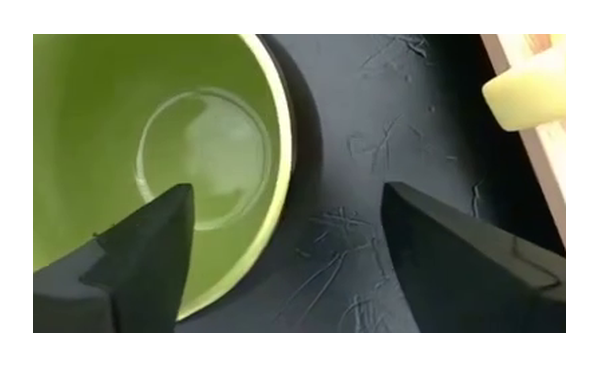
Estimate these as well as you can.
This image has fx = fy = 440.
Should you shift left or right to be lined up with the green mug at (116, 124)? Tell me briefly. Left.
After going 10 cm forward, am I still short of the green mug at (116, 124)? No
